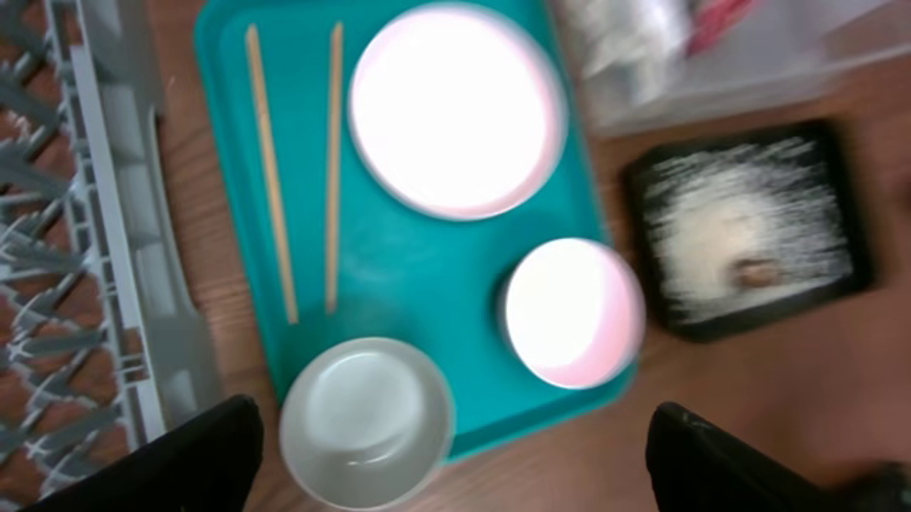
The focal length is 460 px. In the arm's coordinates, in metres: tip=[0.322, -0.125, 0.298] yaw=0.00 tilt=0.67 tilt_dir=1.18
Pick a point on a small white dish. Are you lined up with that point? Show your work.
Small white dish: at (367, 417)
Where the gripper would land if it went straight down: (352, 352)
Gap right in the picture ~ 0.017 m
Gap up in the picture ~ -0.052 m
Picture right, in the arm's axes = (cos(yaw), sin(yaw)) = (cos(0.00), sin(0.00)) = (1.000, 0.000)
Picture up, in the arm's axes = (-sin(yaw), cos(yaw)) = (0.000, 1.000)
Move = gap right * picture right + gap up * picture up = 0.017 * (1.000, 0.000) + (-0.052) * (0.000, 1.000) = (0.017, -0.052) m
Target = tip + move = (0.322, -0.125) + (0.017, -0.052) = (0.339, -0.177) m
Distance to move = sqrt(0.017**2 + (-0.052)**2) = 0.055 m
Lined up (within 0.02 m)? 0.055 >= 0.02, so no
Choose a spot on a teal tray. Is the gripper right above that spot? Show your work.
Teal tray: at (424, 265)
Where the gripper would land if it went straight down: (352, 352)
Gap right in the picture ~ 0.060 m
Gap up in the picture ~ 0.071 m
Picture right, in the arm's axes = (cos(yaw), sin(yaw)) = (cos(0.00), sin(0.00)) = (1.000, 0.000)
Picture up, in the arm's axes = (-sin(yaw), cos(yaw)) = (0.000, 1.000)
Move = gap right * picture right + gap up * picture up = 0.060 * (1.000, 0.000) + 0.071 * (0.000, 1.000) = (0.060, 0.071) m
Target = tip + move = (0.322, -0.125) + (0.060, 0.071) = (0.382, -0.054) m
Distance to move = sqrt(0.060**2 + 0.071**2) = 0.093 m
Lined up (within 0.02 m)? 0.093 >= 0.02, so no
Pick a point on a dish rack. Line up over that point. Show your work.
Dish rack: at (87, 236)
Where the gripper would land if it went straight down: (352, 352)
Gap right in the picture ~ -0.186 m
Gap up in the picture ~ 0.079 m
Picture right, in the arm's axes = (cos(yaw), sin(yaw)) = (cos(0.00), sin(0.00)) = (1.000, 0.000)
Picture up, in the arm's axes = (-sin(yaw), cos(yaw)) = (0.000, 1.000)
Move = gap right * picture right + gap up * picture up = -0.186 * (1.000, 0.000) + 0.079 * (0.000, 1.000) = (-0.186, 0.079) m
Target = tip + move = (0.322, -0.125) + (-0.186, 0.079) = (0.136, -0.046) m
Distance to move = sqrt((-0.186)**2 + 0.079**2) = 0.202 m
Lined up to begin with (within 0.02 m)? 0.202 >= 0.02, so no
